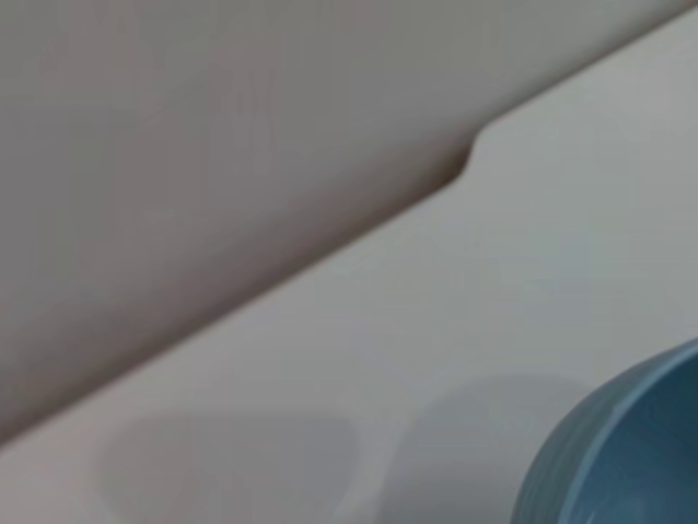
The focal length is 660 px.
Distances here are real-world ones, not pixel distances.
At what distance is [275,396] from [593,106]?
28.8 cm

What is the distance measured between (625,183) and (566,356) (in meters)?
0.132

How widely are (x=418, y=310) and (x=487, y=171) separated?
0.112 metres

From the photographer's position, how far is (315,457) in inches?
11.07

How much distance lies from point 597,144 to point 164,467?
1.021ft

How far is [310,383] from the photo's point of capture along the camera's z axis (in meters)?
0.303

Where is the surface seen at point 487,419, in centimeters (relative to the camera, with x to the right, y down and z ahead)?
(6.1, 7.0, 29.7)

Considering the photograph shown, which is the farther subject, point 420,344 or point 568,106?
point 568,106

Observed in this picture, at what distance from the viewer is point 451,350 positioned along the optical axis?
318 mm

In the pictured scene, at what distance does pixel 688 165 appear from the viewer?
0.408 m

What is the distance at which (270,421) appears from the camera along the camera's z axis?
290 millimetres

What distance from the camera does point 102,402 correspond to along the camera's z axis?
292 millimetres

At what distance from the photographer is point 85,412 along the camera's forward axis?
28.9 centimetres

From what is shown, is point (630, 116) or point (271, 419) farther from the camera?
point (630, 116)

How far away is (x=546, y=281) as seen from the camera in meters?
0.347

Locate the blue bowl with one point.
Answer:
(628, 447)

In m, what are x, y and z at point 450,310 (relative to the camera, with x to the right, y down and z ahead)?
(0.050, 0.024, 0.332)
